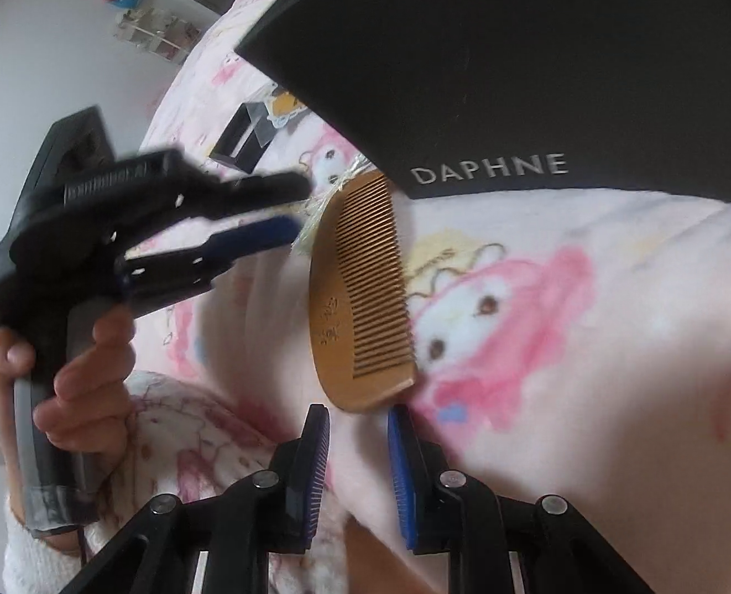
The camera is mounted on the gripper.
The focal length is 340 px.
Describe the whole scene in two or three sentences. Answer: A brown wooden comb rests on pale pink fabric printed with pink cartoon characters, next to a black box with DAPHNE written on it. Black gripper jaws with blue inner pads reach in from the bottom edge. At the left, a hand holds another black gripper with its jaws near the comb.
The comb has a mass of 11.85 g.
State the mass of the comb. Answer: The comb has a mass of 11.85 g.
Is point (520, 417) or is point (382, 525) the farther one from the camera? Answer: point (382, 525)
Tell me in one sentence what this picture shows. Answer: A wooden comb lies on pink and white cartoon-patterned fabric beside a black box, with gripper jaws in front of it and a hand holding another black gripper at the left.
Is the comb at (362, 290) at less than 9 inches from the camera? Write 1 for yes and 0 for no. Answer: 1
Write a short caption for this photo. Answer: Wooden comb on cartoon-print fabric
